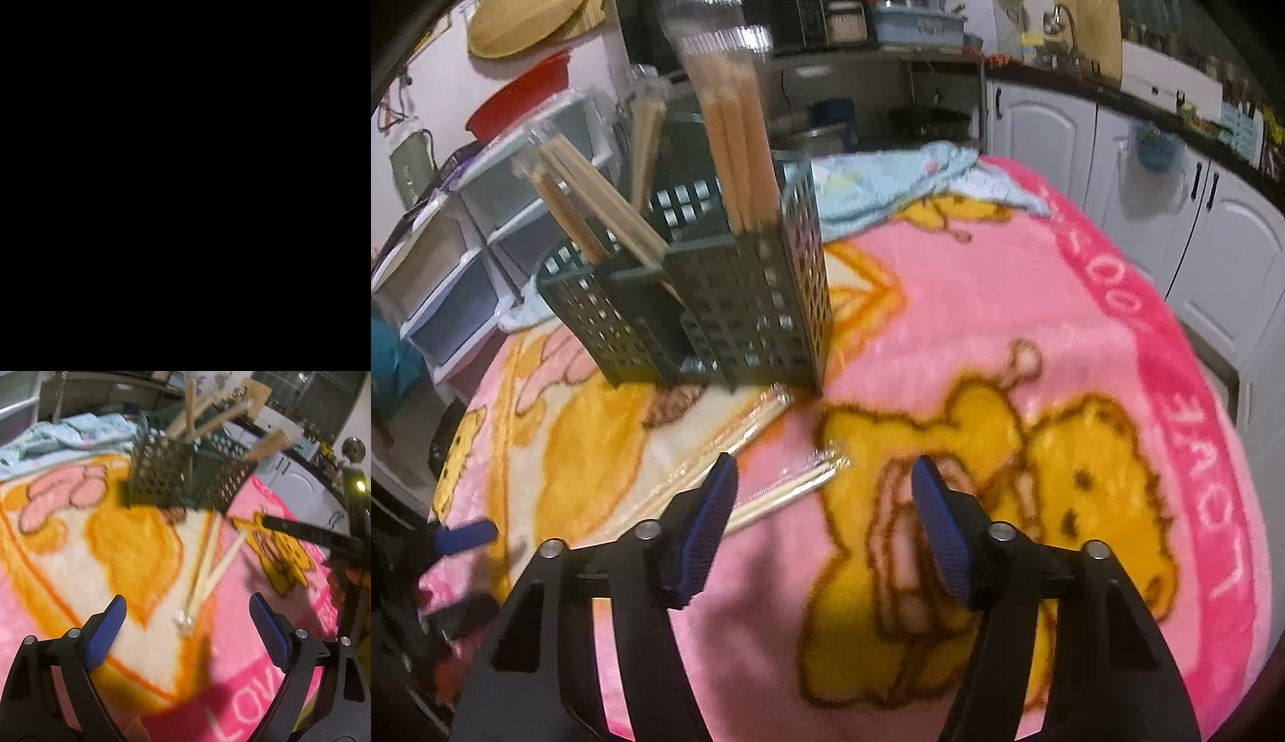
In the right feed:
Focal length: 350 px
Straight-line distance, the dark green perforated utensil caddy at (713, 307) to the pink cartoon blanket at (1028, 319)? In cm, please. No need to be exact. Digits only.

21

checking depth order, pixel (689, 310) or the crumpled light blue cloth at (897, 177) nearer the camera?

pixel (689, 310)

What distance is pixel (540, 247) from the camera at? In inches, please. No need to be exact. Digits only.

21

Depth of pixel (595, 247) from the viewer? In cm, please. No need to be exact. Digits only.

15

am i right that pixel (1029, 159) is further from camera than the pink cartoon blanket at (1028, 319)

Yes

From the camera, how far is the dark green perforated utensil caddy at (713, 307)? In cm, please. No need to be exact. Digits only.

17

